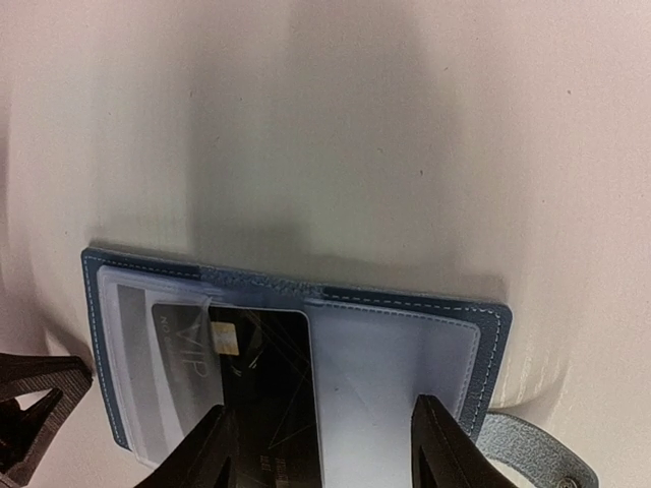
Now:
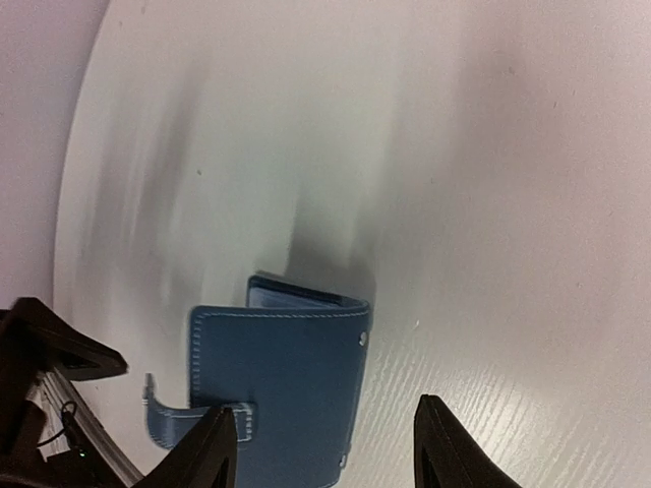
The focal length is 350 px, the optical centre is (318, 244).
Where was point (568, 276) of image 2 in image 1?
[404, 171]
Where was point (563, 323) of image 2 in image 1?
[416, 238]
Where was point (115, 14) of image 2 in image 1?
out of view
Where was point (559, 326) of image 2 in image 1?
[412, 243]
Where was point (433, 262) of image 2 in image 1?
[217, 202]
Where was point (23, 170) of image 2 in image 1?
out of view
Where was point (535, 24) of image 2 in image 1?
out of view
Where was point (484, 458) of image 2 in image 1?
on the gripper
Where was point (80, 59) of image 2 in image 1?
out of view
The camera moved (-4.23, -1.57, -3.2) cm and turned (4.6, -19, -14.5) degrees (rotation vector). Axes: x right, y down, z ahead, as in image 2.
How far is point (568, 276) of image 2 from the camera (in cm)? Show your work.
Match in image 1: (404, 171)
Lens distortion: too large to triangulate
Estimated depth ≈ 11.6 cm
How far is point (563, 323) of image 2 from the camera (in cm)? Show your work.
Match in image 1: (416, 238)
Lens distortion: too large to triangulate
Estimated depth ≈ 11.6 cm
